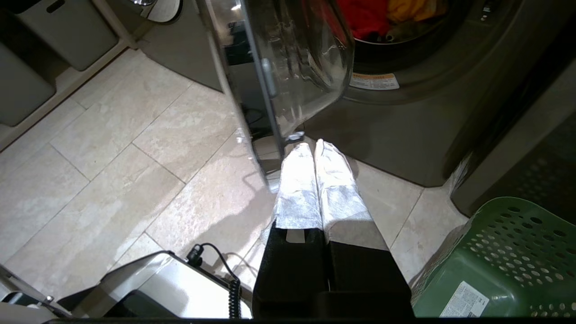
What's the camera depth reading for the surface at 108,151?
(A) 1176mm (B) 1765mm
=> (A) 1176mm
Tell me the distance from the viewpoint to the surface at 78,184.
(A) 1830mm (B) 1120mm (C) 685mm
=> (B) 1120mm
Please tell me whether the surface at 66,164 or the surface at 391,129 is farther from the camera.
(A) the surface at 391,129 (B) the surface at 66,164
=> (B) the surface at 66,164
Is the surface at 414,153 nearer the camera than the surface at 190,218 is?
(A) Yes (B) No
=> (A) Yes
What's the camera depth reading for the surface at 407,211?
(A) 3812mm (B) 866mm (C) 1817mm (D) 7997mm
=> (B) 866mm
